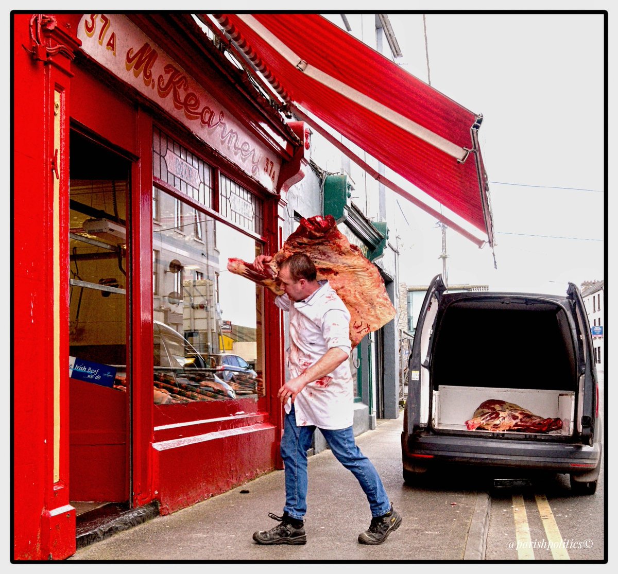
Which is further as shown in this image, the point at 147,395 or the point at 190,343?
the point at 190,343

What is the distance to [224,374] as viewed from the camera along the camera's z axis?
7.43 metres

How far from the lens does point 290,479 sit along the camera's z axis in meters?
4.72

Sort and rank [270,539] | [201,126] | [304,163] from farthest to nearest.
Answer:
1. [304,163]
2. [201,126]
3. [270,539]

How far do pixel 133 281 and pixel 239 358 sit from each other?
2.70 meters

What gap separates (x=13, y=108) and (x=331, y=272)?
8.06 feet

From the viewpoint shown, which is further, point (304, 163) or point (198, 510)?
point (304, 163)

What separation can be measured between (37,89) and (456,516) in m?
4.41

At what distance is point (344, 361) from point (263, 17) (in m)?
2.92

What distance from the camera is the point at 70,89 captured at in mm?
4543

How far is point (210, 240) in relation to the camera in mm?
7324

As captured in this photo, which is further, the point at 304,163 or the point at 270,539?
the point at 304,163

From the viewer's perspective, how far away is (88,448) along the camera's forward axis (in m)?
5.46

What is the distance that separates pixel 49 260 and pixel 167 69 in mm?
2504

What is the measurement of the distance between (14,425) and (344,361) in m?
2.00

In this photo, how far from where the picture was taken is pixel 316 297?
4809 mm

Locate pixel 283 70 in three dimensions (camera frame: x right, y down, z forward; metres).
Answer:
(-0.25, -2.10, 6.91)

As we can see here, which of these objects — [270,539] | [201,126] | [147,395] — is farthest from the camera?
[201,126]

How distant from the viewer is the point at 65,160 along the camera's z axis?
4195mm

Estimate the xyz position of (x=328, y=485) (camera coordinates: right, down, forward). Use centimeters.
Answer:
(20, 201, 720)

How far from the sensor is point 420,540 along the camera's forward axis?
190 inches

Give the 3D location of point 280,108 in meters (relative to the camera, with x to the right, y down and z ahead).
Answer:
(-0.34, -2.14, 8.54)

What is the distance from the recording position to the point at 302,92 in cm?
740
